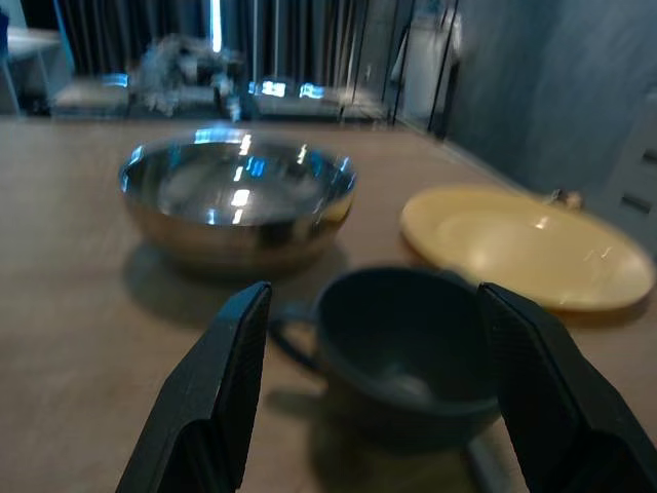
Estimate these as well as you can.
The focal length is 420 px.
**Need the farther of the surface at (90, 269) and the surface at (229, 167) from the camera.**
the surface at (229, 167)

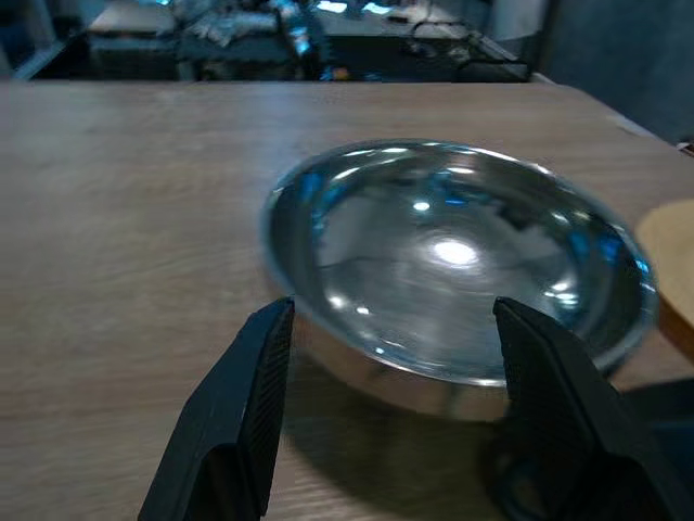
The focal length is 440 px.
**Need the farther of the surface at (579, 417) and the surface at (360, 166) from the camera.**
the surface at (360, 166)

